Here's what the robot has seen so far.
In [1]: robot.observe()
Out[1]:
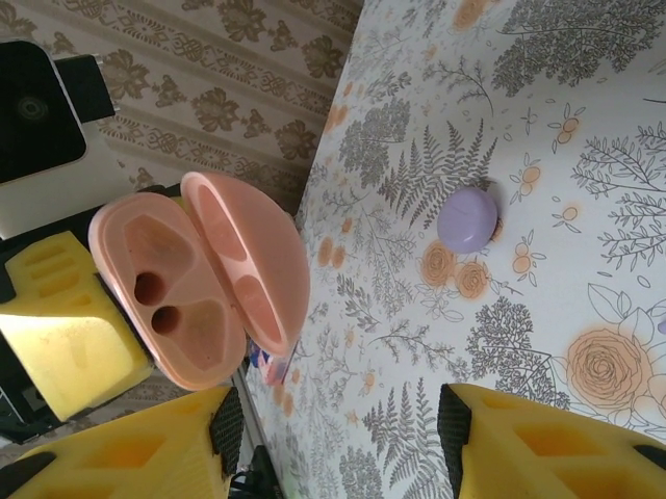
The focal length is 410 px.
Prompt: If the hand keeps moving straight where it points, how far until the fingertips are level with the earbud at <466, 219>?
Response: approximately 198 mm

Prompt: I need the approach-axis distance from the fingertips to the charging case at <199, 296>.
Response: approximately 11 mm

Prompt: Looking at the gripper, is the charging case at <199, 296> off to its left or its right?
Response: left

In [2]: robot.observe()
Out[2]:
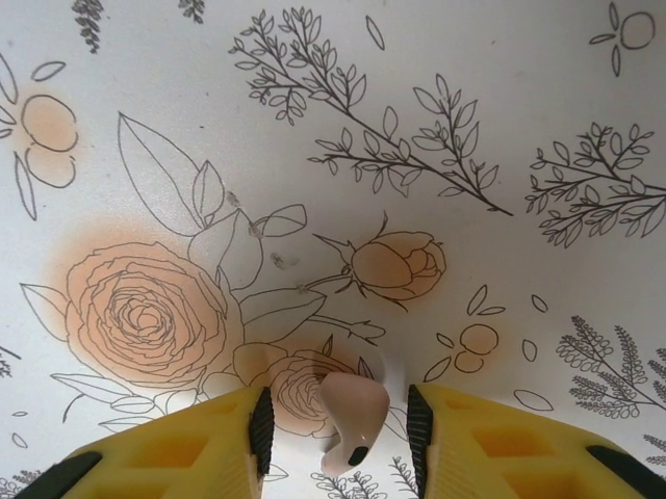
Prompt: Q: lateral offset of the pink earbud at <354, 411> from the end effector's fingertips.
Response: right by 3 mm

